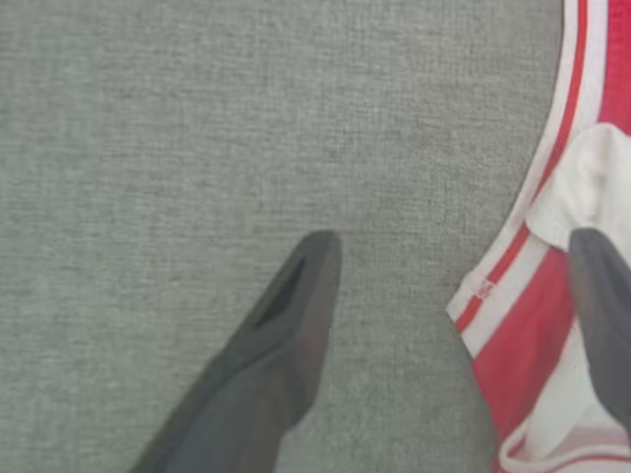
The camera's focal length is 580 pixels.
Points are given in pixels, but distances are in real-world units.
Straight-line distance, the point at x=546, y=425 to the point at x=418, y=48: 4.5 in.
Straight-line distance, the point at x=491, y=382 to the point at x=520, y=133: 2.9 in.
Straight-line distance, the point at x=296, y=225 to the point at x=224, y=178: 0.9 in.
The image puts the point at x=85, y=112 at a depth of 6.9 in.
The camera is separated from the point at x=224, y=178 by 6.7 in.
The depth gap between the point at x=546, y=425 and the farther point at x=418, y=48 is 1.4 in.
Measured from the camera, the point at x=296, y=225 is 6.6 in away.
